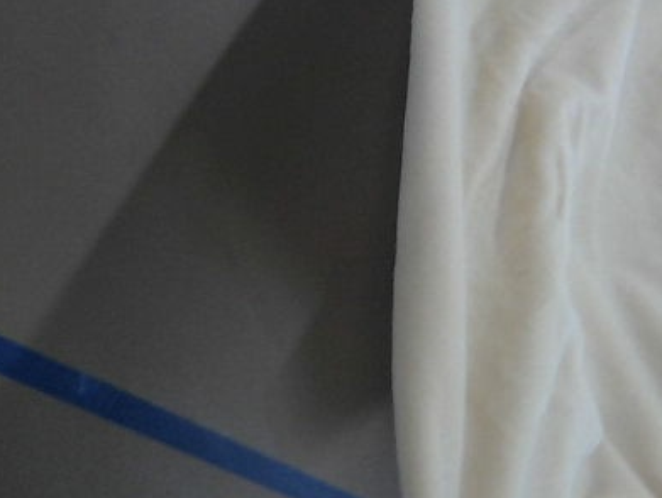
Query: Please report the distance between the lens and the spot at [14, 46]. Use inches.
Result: around 8.1 in
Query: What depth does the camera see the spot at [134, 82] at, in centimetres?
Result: around 22.0 cm
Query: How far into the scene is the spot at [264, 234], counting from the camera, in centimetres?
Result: around 24.2 cm
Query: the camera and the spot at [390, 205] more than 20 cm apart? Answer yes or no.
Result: yes
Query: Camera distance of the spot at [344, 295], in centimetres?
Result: around 25.6 cm
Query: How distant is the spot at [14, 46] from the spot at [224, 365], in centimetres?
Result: around 10.8 cm
